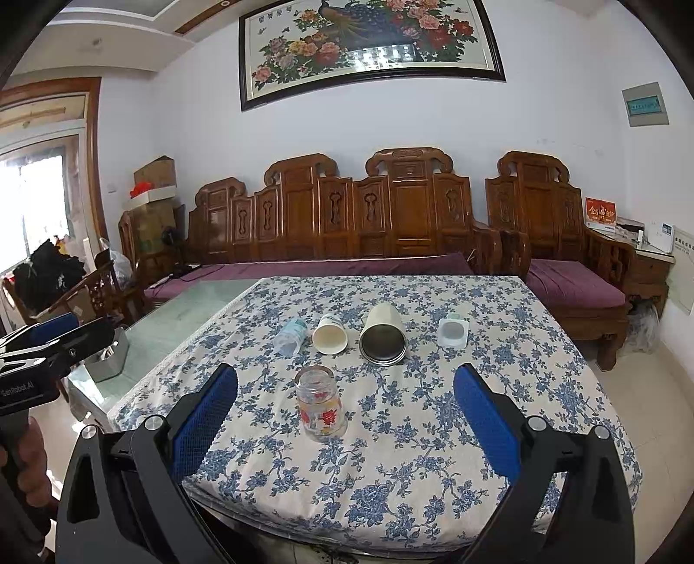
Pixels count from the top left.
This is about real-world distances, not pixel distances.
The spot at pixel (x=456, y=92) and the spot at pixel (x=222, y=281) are 1.711 metres apart.
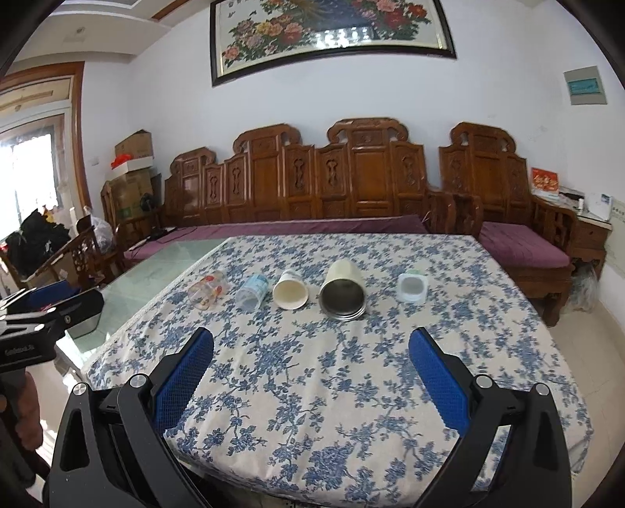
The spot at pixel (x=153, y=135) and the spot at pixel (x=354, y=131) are 1.896 metres apart.
